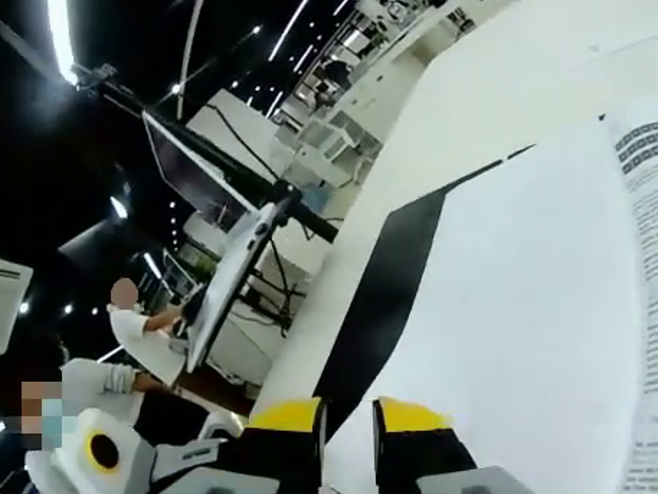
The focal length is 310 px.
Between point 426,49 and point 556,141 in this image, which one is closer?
point 556,141

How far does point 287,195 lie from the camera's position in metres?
0.563

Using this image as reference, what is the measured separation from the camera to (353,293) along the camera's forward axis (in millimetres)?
367

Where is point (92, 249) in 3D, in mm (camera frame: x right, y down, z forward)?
(-1277, -13, 1279)

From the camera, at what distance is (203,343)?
378 millimetres

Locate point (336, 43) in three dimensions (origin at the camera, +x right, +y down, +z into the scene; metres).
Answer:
(0.091, -3.813, 4.772)

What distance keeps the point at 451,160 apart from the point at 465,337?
0.814ft

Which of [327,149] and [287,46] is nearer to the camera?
[327,149]

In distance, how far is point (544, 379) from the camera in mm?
113

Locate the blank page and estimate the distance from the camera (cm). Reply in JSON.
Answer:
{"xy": [517, 294], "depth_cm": 16.3}

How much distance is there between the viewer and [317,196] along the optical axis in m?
3.815

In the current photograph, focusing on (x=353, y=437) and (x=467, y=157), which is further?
(x=467, y=157)

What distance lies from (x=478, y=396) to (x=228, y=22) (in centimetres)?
459.1

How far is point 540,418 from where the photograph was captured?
0.102 metres

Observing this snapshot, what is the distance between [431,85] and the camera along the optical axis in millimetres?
651

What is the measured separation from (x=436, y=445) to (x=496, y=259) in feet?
0.538

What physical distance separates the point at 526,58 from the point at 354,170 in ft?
9.907

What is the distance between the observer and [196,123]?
401.2 centimetres
